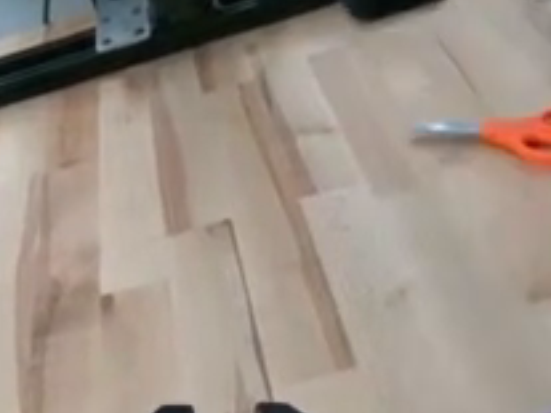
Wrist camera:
Which object, point x=254, y=403 or point x=203, y=259, has more distance to the camera?

Of point x=254, y=403 and point x=203, y=259, the one sitting further away is point x=203, y=259.

For this image, determine the depth of point x=275, y=107. No need to be exact.

Looking through the camera, point x=275, y=107 is about 67 cm away.

is point x=472, y=385 more distant from the lens than point x=515, y=38
Answer yes or no.

no

Give me the depth of point x=477, y=281. No need to be exact.

From the viewpoint of this photo, point x=477, y=281 is 46 cm away.

Give an estimate of the distance between point x=203, y=259 and point x=515, y=38. No need to be exact.

Measured in 3D, the distance from point x=203, y=259 to point x=515, y=38 is 30 cm.

